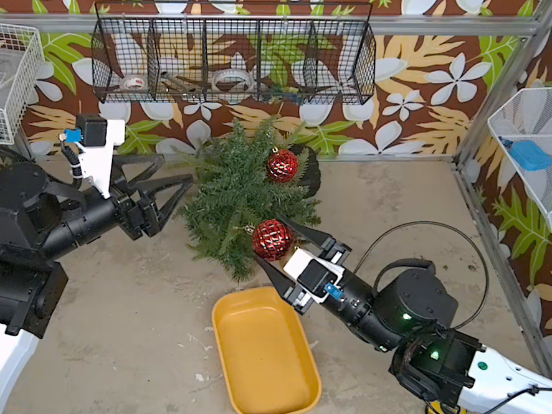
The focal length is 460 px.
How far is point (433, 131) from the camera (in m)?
1.195
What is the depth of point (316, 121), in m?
1.172
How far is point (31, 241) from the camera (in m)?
0.461
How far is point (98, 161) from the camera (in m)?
0.511
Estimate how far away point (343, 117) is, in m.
1.171
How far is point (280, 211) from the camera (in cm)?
80.4
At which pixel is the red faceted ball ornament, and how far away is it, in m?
(282, 166), 0.725 m
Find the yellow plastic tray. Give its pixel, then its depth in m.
(252, 328), 0.916 m
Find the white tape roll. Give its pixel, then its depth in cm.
(228, 78), 100.5 cm
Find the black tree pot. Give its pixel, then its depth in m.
(312, 177), 1.110 m
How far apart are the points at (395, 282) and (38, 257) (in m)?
0.377
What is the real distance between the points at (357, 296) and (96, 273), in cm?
64.4
